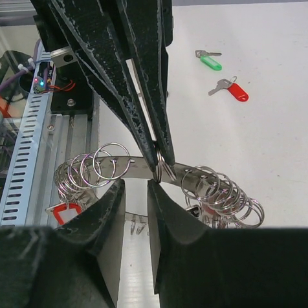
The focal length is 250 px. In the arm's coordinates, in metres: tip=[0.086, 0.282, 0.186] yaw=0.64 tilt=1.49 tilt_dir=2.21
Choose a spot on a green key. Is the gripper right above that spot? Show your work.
Green key: at (210, 61)
Spot straight below the gripper: (139, 255)
Offset right in the picture ≈ 0.139 m
Offset up in the picture ≈ 0.358 m
Picture right, in the arm's axes = (cos(yaw), sin(yaw)) = (cos(0.64), sin(0.64)) = (0.802, 0.597)
Picture up, in the arm's axes = (-sin(yaw), cos(yaw)) = (-0.597, 0.802)
Move = offset right × picture right + offset up × picture up = 0.139 × (0.802, 0.597) + 0.358 × (-0.597, 0.802) = (-0.102, 0.370) m
Goal = tip + move = (0.086, 0.282) + (-0.102, 0.370) = (-0.016, 0.652) m
Distance to move = √((-0.102)² + 0.370²) = 0.384 m
Lined up (within 0.02 m)? 0.384 ≥ 0.02, so no
